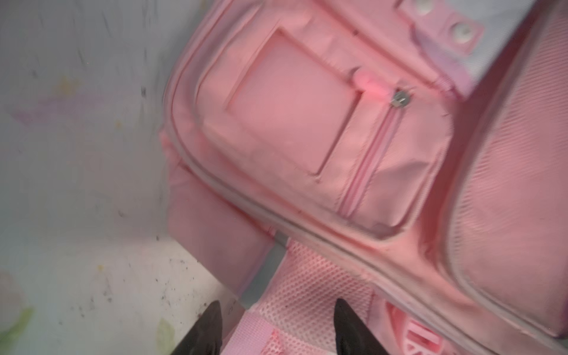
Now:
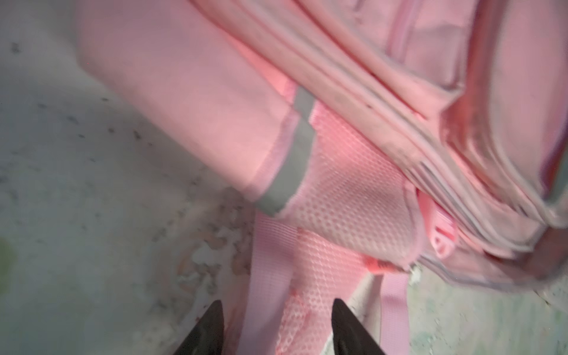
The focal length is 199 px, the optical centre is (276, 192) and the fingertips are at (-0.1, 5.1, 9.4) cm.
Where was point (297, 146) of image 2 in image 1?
[268, 263]
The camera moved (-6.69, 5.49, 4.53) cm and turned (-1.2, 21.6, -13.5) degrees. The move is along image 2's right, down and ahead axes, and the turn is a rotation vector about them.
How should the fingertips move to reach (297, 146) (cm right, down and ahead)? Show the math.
Same point in image 1: (268, 263)
Lens distortion: small
Corrected for the turn = (268, 263) rotated by (1.2, -21.6, 13.5) degrees = (170, 252)
Disparity in x = 170 - 297 = -127 px
Pixels from centre = 170 - 276 = -106 px
Depth = (focal length * move right - pixels from centre * move ahead) / disparity = (199 * (-6.69) - (-106) * 4.53) / (-127) = (-1331.31 - (-480.18)) / (-127) = -851.13 / (-127) = 6.7 cm
Right of the camera = (x - centre x) * depth / focal length = (297 - 276) * 6.7 / 199 = 0.7 cm
Down from the camera = (y - centre y) * depth / focal length = (146 - 192) * 6.7 / 199 = -1.5 cm
Offset = (right, down, depth) - fingertips = (0.7, -1.5, 6.7) - (-0.1, 5.1, 9.4) = (0.8, -6.6, -2.7) cm
Is that point where the fingertips would close? no
